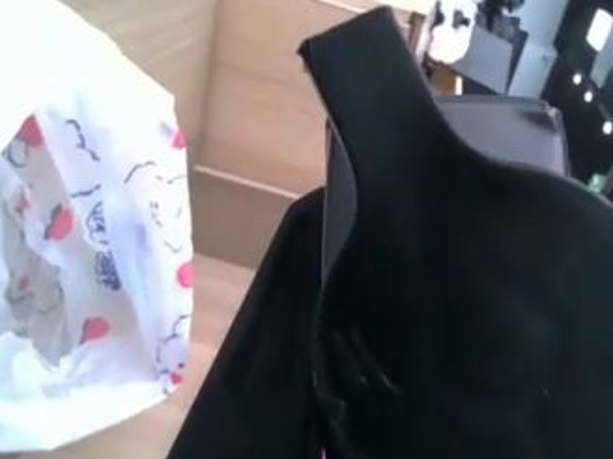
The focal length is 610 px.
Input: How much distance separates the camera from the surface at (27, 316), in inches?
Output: around 21.1 in
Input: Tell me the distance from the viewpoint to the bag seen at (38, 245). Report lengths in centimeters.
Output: around 52.9 cm
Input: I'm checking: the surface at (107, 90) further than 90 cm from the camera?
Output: no
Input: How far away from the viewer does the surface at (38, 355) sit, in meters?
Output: around 0.519 m
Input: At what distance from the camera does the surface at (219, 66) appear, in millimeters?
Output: around 832 mm
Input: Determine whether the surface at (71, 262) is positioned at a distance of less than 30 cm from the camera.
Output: no
